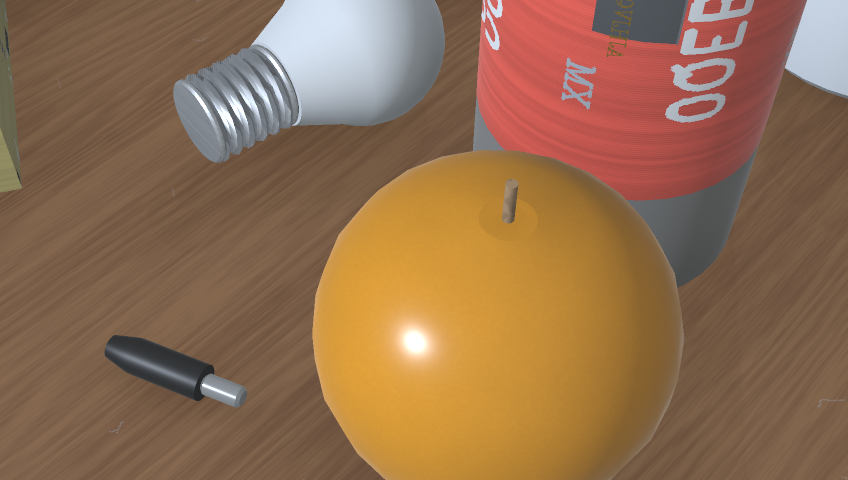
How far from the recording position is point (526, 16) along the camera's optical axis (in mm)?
259

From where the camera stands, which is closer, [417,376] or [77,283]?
[417,376]

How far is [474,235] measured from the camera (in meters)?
0.230

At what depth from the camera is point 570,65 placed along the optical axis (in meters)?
0.259

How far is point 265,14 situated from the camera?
0.390 m

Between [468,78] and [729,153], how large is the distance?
11.2 cm

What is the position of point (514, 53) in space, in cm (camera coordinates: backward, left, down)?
(-27.0, -2.1, -4.3)

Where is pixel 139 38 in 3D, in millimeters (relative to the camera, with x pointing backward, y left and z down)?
(-381, 93, -66)

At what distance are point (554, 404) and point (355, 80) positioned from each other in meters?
0.133

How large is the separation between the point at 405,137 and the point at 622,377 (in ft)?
0.477

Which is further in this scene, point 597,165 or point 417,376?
point 597,165

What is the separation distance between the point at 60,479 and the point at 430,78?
149mm

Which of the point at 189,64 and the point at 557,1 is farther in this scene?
the point at 189,64

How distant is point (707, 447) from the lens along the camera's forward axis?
285 mm

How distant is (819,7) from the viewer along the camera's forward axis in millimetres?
346

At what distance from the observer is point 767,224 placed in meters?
0.333

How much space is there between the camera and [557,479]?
23.3 cm
